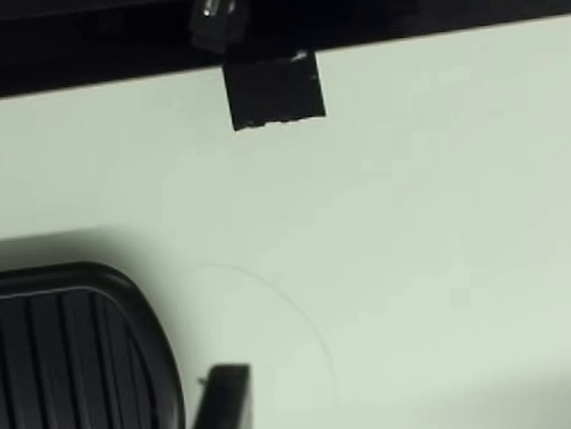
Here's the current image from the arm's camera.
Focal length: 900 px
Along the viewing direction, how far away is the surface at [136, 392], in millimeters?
489 mm
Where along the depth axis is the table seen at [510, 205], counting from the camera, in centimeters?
48.6 cm
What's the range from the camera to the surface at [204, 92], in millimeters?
487 mm
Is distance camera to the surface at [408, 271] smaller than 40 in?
yes
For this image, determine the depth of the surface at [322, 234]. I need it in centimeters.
48.9 cm
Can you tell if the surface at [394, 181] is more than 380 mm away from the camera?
yes
